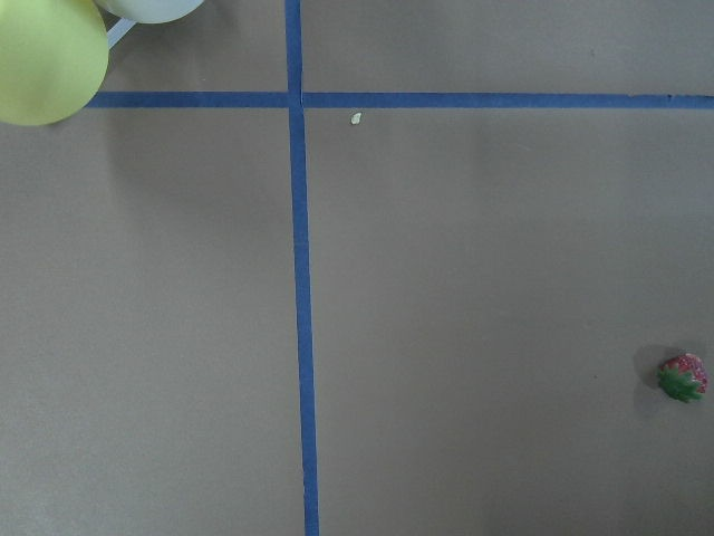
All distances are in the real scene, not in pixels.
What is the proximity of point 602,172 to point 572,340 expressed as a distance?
0.399ft

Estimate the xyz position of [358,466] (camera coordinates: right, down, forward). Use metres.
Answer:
(0.001, 0.137, 0.365)

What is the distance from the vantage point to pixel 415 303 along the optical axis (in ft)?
1.178

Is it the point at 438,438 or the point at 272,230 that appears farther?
the point at 438,438

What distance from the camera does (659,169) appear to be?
37.3 cm

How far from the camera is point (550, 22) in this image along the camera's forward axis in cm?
35.2

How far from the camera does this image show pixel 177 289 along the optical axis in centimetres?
33.7

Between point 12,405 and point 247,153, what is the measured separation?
221 mm

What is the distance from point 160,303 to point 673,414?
0.383 meters

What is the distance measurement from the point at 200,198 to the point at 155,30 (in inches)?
4.15

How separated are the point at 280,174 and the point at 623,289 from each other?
0.259 metres

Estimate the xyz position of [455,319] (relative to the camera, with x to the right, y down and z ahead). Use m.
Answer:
(0.069, 0.034, 0.364)

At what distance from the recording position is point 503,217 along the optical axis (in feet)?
1.185

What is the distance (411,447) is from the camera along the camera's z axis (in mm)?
369

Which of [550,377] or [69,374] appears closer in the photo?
[69,374]

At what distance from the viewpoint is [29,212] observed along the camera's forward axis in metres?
0.321

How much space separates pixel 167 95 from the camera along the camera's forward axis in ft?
1.065

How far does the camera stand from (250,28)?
0.327 m

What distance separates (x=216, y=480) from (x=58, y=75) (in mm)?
264

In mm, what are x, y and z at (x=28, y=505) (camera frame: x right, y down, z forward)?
(-216, 154, 338)

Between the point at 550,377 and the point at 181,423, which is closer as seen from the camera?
the point at 181,423
